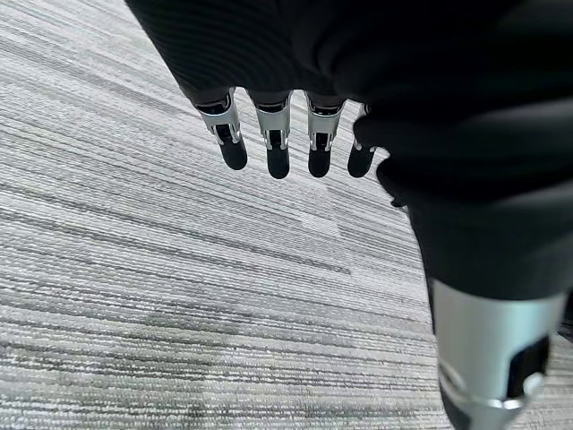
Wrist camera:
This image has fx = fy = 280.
* **pixel (166, 199) distance from viewpoint:** 31 cm
* **camera-nearest of pixel (8, 69) and pixel (62, 404):** pixel (62, 404)
* **3D dist pixel (62, 404) to pixel (8, 69):** 40 cm
* **pixel (81, 230) camera distance:** 24 cm
* **more remote of pixel (261, 228) and pixel (291, 75):** pixel (261, 228)
* **pixel (253, 217) camera range:** 36 cm
